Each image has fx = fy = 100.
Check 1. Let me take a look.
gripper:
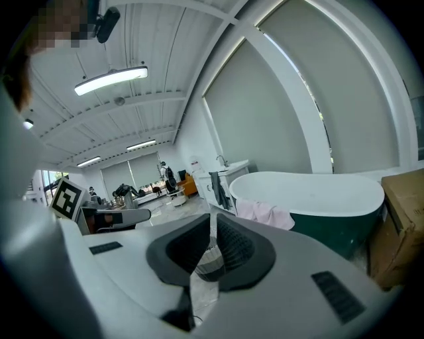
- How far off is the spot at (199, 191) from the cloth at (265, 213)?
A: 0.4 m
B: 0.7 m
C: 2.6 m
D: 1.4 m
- C
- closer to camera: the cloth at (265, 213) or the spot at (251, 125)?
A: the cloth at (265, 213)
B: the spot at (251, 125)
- A
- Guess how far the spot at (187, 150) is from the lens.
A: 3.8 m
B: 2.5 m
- A
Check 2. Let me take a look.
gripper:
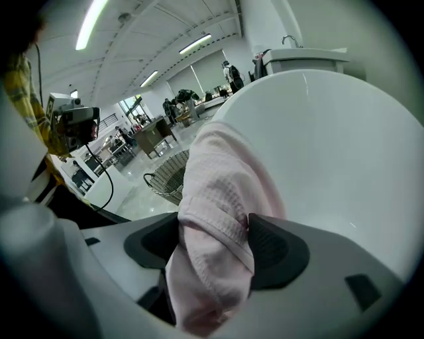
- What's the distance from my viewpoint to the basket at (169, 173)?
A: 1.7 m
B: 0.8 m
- B
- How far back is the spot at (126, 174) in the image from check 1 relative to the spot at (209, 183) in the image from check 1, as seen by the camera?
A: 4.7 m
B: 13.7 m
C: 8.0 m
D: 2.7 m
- D
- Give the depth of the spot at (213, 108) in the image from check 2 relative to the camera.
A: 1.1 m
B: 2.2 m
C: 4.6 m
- C
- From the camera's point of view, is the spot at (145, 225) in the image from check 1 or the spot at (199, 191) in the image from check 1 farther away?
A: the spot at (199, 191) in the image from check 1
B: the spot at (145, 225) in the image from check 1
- A
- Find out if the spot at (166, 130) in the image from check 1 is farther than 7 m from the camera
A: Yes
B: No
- B
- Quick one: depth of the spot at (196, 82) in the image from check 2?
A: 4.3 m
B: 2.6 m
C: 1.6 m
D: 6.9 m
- A
